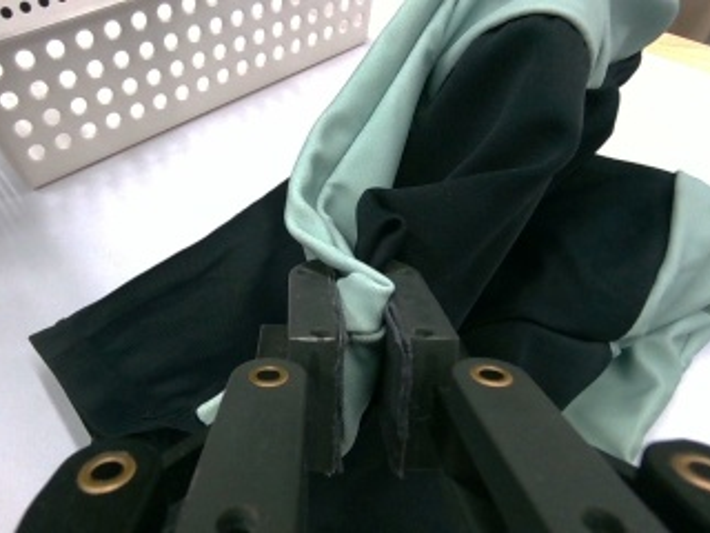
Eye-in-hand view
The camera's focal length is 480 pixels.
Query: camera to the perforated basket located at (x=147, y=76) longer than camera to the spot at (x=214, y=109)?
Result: no
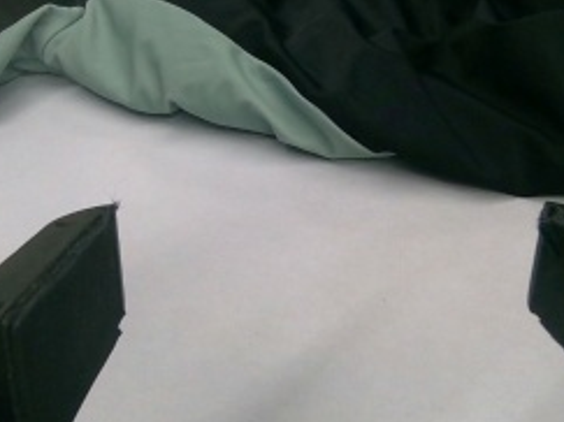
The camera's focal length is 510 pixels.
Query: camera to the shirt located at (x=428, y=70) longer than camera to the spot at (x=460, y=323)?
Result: yes
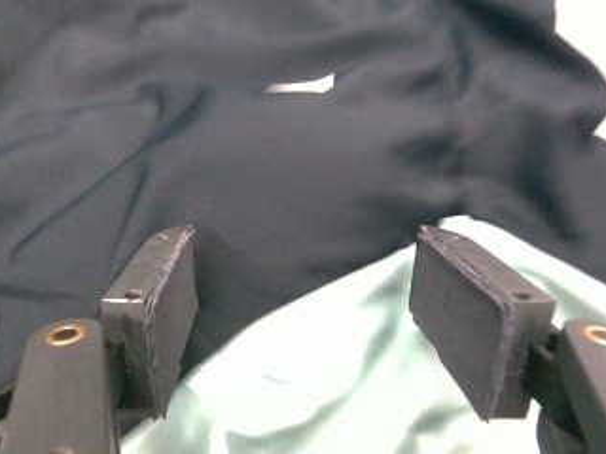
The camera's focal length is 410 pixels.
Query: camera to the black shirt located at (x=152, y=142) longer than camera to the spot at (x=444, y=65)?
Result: no
